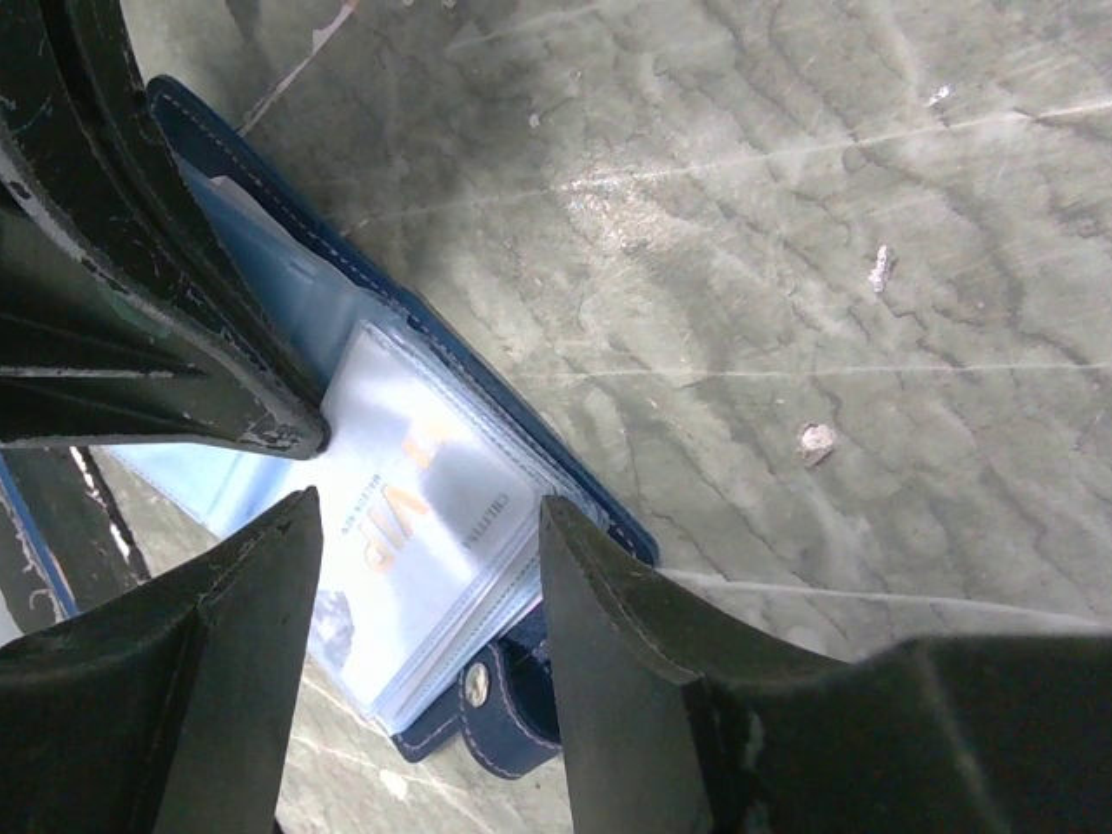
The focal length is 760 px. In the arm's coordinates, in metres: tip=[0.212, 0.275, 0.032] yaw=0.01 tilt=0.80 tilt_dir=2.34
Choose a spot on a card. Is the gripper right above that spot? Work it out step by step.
Card: at (436, 443)
Spot straight below the gripper: (453, 492)
Gap right in the image ~ -0.005 m
Gap up in the image ~ 0.009 m
Image right, in the arm's axes = (cos(yaw), sin(yaw)) = (cos(0.01), sin(0.01)) = (1.000, 0.010)
Image up, in the arm's axes = (-sin(yaw), cos(yaw)) = (-0.010, 1.000)
Move = gap right * image right + gap up * image up = -0.005 * (1.000, 0.010) + 0.009 * (-0.010, 1.000) = (-0.005, 0.009) m
Target = tip + move = (0.212, 0.275) + (-0.005, 0.009) = (0.207, 0.284) m
Length of the move = sqrt((-0.005)**2 + 0.009**2) = 0.010 m
Lined up (within 0.02 m)? 0.010 < 0.02, so yes
